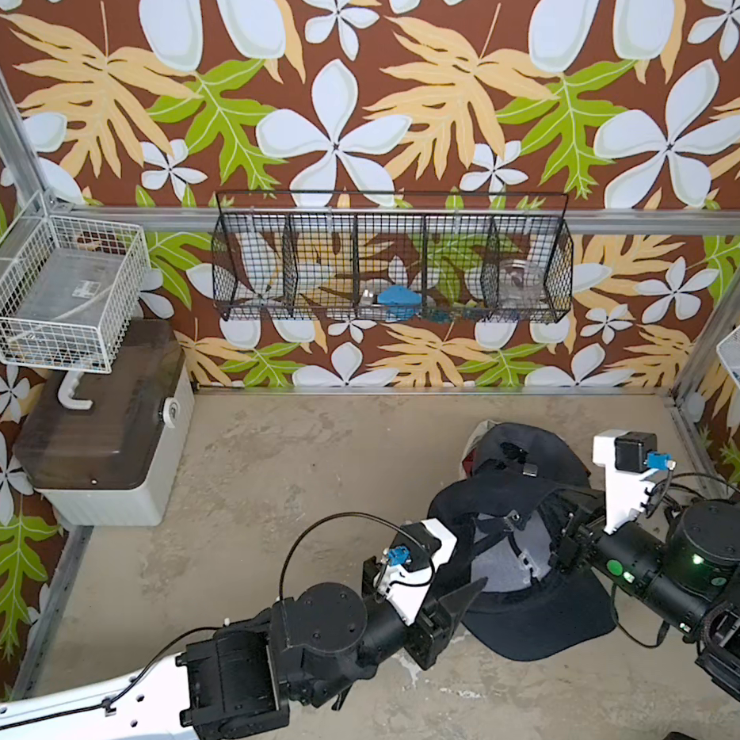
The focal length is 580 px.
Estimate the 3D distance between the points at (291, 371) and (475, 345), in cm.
39.6
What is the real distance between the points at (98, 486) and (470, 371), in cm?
75.5
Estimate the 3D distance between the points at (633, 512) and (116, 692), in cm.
46.9
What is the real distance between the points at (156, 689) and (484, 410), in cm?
90.2
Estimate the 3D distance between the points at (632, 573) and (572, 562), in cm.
5.2
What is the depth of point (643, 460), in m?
0.509
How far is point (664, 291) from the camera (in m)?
1.081
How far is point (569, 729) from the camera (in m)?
0.824
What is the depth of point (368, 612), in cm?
52.1
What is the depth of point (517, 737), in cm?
81.5
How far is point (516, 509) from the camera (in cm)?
60.6
